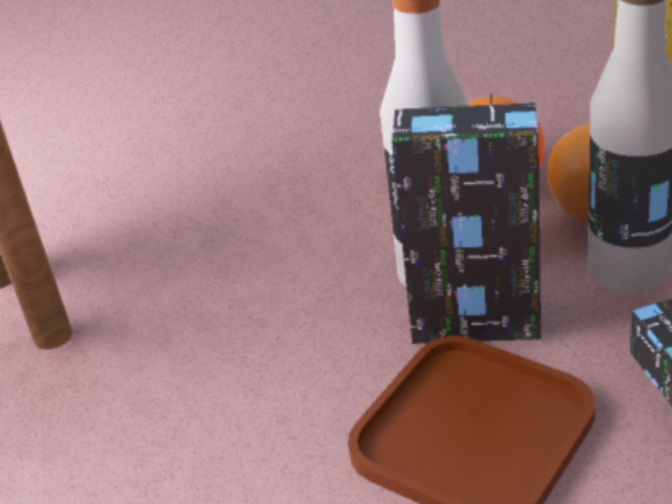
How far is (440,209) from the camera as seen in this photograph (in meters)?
0.653

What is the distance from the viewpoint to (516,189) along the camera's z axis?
0.638 meters

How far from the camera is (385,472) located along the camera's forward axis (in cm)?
62.4

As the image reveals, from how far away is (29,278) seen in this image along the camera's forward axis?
0.731 metres

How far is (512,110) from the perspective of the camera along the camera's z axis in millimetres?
637

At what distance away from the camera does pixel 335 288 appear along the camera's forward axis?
78.2 centimetres

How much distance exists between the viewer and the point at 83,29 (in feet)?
3.938

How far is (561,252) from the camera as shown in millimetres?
782
